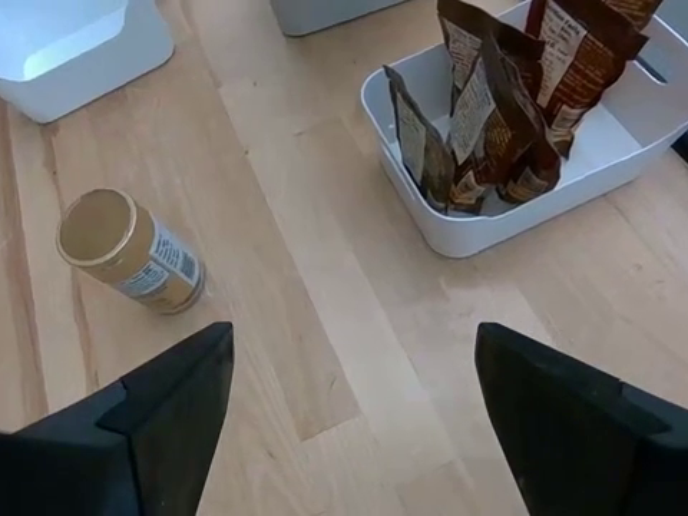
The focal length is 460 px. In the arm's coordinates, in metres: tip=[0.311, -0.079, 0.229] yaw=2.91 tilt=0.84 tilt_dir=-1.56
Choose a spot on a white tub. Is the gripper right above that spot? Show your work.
White tub: at (654, 122)
Where the gripper would land: (415, 431)
Error right in the picture: about 0.189 m
Error up in the picture: about 0.203 m
Picture right, in the arm's axes = (cos(yaw), sin(yaw)) = (cos(2.91), sin(2.91)) = (-0.973, 0.230)
Picture up, in the arm's axes = (-sin(yaw), cos(yaw)) = (-0.230, -0.973)
Move = error right * picture right + error up * picture up = 0.189 * (-0.973, 0.230) + 0.203 * (-0.230, -0.973) = (-0.231, -0.154) m
Target = tip + move = (0.311, -0.079) + (-0.231, -0.154) = (0.080, -0.233) m
Length of the move = sqrt((-0.231)^2 + (-0.154)^2) = 0.278 m
Lined up (within 0.02 m)? 0.278 >= 0.02, so no
